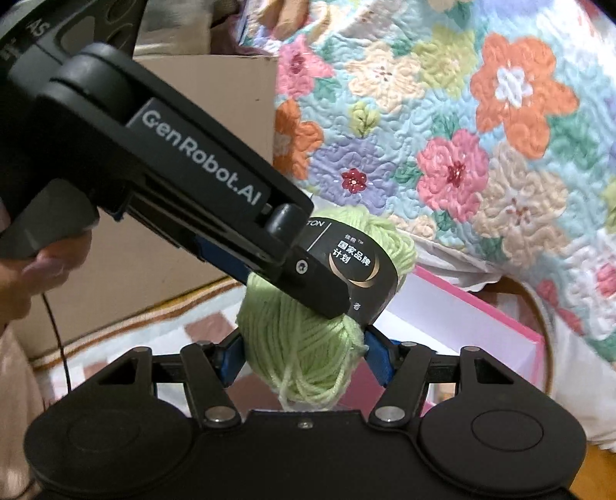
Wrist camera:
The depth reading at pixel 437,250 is 18 inches.
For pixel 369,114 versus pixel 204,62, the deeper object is pixel 369,114.
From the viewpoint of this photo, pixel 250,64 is 14 inches away.
